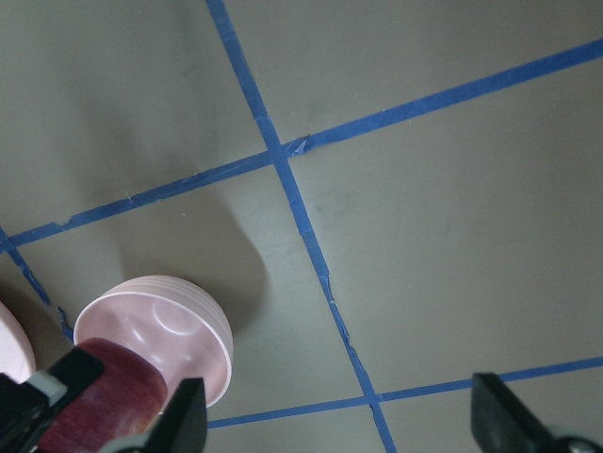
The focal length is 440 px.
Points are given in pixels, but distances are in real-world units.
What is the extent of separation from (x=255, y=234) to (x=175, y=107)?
0.371 feet

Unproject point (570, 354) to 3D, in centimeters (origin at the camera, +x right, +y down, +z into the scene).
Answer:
(22.2, 10.4, 36.1)

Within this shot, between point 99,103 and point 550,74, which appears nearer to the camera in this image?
point 550,74

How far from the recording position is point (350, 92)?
299 millimetres

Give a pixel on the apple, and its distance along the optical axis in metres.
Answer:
(95,406), 0.248 metres

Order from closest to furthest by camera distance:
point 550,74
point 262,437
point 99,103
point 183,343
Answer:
point 550,74 < point 99,103 < point 183,343 < point 262,437

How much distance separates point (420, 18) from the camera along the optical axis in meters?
0.276

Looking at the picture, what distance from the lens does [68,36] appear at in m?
0.306

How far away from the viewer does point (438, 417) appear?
1.328 ft

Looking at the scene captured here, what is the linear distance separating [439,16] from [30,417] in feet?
1.047

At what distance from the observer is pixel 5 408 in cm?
20.4

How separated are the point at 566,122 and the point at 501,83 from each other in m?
0.052

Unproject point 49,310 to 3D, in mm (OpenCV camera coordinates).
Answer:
(-237, 76, 408)

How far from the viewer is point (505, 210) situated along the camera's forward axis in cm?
31.8

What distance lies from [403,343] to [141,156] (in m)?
0.264

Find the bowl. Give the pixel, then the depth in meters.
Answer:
(160, 321), 0.372 meters

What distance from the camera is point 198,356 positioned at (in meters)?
0.372

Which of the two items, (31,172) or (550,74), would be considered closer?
(550,74)

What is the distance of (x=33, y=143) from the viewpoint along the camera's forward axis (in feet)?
1.125
